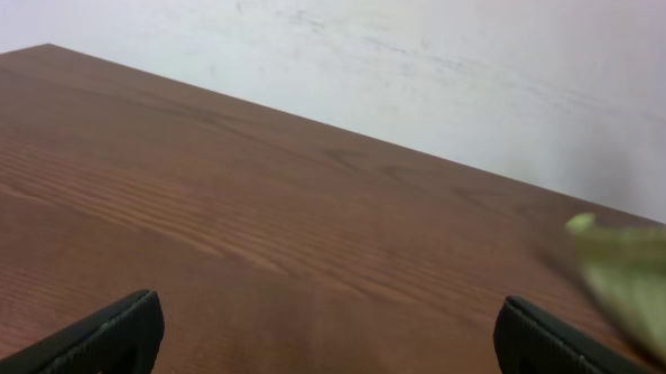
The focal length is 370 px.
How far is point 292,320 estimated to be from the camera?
28.6cm

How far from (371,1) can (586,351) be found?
1.842 feet

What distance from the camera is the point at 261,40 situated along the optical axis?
58.1 centimetres

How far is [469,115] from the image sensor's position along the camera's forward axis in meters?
0.602

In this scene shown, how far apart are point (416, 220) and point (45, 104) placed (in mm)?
494

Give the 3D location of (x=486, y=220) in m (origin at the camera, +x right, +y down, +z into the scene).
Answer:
(0.205, 0.044, 0.491)

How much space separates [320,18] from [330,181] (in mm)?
267

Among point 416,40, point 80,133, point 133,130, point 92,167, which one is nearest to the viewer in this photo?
point 92,167

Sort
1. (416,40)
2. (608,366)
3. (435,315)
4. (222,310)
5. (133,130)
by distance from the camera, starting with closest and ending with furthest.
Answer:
(608,366) → (222,310) → (435,315) → (133,130) → (416,40)

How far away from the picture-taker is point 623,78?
0.549 metres

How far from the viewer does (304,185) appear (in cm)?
45.1

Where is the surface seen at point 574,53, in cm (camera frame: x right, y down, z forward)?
(35.9, -19.9, 54.0)

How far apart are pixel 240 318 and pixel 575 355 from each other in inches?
9.78

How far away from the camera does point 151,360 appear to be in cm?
9.2

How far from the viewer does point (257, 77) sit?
2.004 ft

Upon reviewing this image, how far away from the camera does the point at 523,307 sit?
8.6cm

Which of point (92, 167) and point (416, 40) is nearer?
point (92, 167)

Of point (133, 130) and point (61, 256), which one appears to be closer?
point (61, 256)

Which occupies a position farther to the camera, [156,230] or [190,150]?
[190,150]

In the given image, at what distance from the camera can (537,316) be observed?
80 millimetres

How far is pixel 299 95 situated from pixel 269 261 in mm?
363

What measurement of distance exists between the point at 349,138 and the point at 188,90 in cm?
28.2

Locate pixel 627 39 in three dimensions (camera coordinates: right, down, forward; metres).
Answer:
(0.424, -0.213, 0.524)
